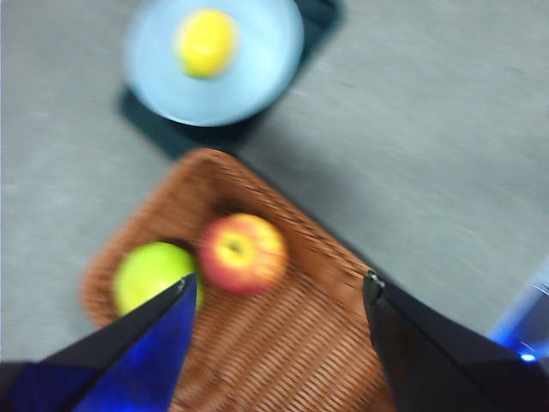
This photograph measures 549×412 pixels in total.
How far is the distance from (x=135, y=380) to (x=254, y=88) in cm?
40.6

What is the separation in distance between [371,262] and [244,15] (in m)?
0.336

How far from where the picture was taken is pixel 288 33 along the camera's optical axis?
457 millimetres

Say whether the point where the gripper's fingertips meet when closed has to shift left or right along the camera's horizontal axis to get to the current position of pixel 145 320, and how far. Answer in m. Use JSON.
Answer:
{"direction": "left", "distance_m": 0.033}

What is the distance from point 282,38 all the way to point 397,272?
0.973 ft

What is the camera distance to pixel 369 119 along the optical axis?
0.416 meters

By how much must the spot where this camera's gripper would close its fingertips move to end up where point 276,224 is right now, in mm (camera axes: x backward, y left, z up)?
(-228, 4, 10)

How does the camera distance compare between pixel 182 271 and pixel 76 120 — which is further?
pixel 76 120

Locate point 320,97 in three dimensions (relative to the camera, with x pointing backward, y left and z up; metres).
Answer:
(-0.437, -0.044, 0.122)

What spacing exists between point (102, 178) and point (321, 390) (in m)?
0.347

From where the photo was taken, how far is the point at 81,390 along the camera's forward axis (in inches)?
2.67

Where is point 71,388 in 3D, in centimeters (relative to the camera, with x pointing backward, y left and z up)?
(-6.5, 3.5, -3.0)

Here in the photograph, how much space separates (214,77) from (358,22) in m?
0.177

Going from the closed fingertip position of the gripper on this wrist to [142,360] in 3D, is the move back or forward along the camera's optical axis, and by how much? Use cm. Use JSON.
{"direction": "back", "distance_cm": 4.2}

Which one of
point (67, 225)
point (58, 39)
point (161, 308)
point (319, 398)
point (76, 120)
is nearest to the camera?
point (161, 308)

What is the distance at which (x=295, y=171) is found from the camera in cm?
42.1

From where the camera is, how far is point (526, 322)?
337mm

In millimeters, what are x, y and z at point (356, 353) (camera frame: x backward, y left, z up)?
(-355, -68, -133)

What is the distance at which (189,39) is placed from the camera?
417mm

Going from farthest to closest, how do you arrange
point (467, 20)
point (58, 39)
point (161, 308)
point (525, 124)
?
point (58, 39) → point (467, 20) → point (525, 124) → point (161, 308)

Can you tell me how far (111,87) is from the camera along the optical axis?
1.681ft

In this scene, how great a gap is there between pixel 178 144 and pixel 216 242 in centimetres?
17.7

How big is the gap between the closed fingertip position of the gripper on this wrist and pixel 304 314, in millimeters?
250

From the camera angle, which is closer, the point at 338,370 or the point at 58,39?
the point at 338,370

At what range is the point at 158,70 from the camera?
0.487m

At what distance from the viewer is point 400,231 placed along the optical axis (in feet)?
1.245

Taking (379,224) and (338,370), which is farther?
(379,224)
